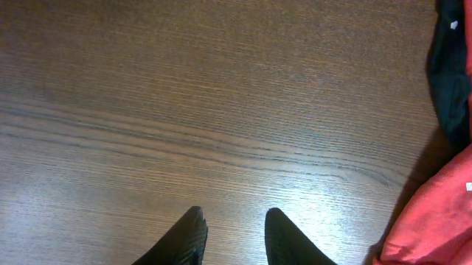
Input: what's the forward distance to the large orange-red shirt @ (435, 220) from the fingertips along the gripper's axis
I need it in m.
Output: Around 0.096 m forward.
Input: How far is the dark cloth @ (450, 73) from the end effector fingertips, in m?
Output: That's about 0.215 m.
Input: Is the large orange-red shirt @ (435, 220) on the left or right of the gripper as seen in the photo?
Output: That's right.
